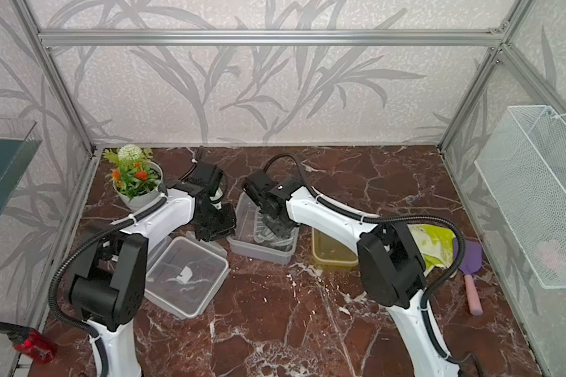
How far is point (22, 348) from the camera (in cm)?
75.0
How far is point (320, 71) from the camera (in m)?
1.07
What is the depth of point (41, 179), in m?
1.02
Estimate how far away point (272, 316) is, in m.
0.89
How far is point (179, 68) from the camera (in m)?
1.05
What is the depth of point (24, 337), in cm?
73.2
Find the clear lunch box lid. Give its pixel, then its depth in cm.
(187, 277), 94.4 cm
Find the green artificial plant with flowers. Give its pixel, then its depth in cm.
(133, 174), 94.3 cm
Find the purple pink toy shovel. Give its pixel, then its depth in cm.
(471, 263), 95.7 cm
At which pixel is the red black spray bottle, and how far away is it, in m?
(31, 344), 0.751 m
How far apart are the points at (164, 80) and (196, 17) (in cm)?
21.6
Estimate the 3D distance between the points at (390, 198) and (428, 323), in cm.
53.8
